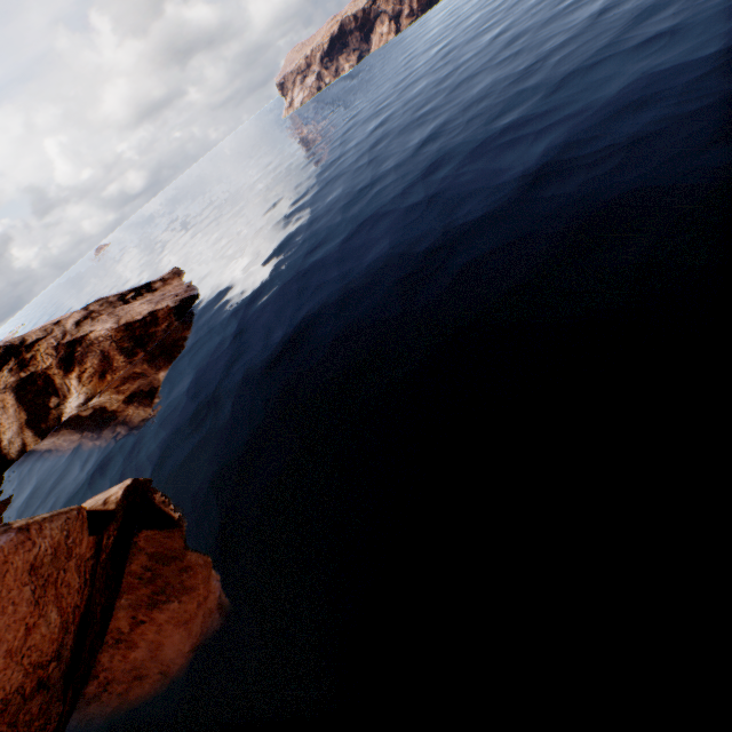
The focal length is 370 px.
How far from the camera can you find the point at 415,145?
39.3 m

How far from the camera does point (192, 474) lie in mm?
22172

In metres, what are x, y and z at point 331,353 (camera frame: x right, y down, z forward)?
(-2.15, -0.74, 22.59)

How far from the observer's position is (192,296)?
45.8 m

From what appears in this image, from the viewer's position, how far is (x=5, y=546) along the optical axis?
14.6 metres

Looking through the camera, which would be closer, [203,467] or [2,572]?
[2,572]

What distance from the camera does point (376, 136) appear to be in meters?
50.8

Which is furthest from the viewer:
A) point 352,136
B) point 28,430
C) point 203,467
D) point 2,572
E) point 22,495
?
point 352,136

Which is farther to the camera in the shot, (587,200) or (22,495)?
(22,495)

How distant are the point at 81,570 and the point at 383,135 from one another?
5402 cm

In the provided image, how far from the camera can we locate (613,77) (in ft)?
85.6

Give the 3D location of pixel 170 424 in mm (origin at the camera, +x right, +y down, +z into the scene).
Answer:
(-14844, 4484, 27859)

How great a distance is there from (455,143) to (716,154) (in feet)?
71.7

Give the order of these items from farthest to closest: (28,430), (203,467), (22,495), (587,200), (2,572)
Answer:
(28,430), (22,495), (203,467), (587,200), (2,572)

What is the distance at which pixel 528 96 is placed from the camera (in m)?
31.9

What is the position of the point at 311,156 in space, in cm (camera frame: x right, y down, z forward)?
(-995, -3842, 6700)

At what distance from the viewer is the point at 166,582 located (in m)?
17.6

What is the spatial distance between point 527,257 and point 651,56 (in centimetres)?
2042

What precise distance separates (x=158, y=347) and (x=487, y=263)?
124ft

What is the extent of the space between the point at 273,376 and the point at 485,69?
46.2 metres

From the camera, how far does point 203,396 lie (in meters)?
28.1

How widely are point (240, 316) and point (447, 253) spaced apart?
68.2 ft
